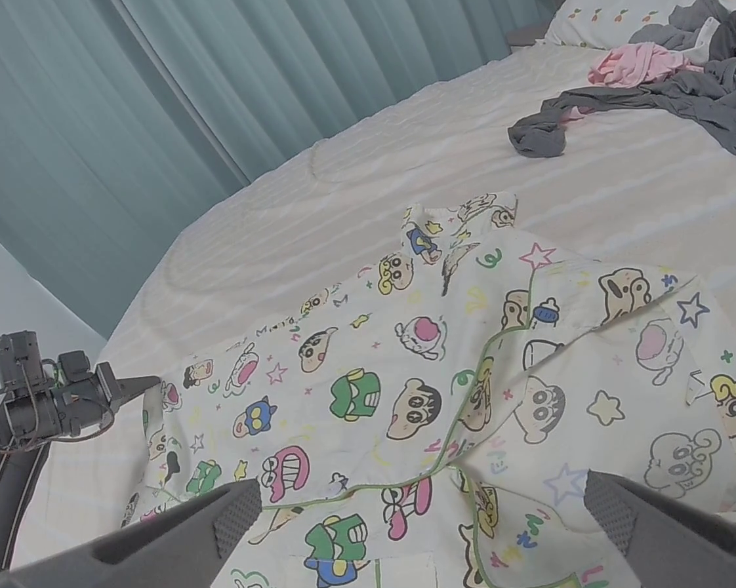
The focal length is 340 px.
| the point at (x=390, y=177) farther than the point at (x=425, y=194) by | 4.0 inches |
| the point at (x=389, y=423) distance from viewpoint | 9.5 inches |
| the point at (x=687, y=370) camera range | 5.8 inches |
